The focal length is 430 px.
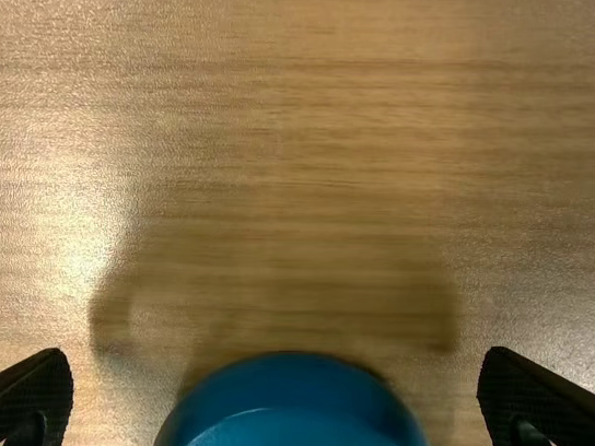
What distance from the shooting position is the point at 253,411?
0.09 metres

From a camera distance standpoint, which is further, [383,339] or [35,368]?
[383,339]

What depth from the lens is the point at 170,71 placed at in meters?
0.08

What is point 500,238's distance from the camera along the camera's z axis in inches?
3.78

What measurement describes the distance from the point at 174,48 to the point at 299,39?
0.03m

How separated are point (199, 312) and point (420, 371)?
0.182 feet

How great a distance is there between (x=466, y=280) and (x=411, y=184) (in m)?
0.03

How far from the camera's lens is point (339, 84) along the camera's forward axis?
3.37 inches

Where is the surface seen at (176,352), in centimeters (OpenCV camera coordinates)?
(-2.9, 3.2, 10.2)

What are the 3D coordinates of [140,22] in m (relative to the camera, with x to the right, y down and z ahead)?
(-0.031, -0.040, 0.081)

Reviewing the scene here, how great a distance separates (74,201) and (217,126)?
0.04 meters

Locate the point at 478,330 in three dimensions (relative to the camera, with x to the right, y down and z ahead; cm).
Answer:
(4.2, 2.5, 10.2)

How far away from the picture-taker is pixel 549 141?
0.09 meters

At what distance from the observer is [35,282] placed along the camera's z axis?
96 mm

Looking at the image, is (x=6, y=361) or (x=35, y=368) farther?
(x=6, y=361)

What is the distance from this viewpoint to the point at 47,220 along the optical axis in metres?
0.09

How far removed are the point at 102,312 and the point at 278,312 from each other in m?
0.04

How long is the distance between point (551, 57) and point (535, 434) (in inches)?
2.88

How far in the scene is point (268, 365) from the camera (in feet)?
0.32

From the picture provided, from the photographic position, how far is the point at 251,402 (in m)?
0.09
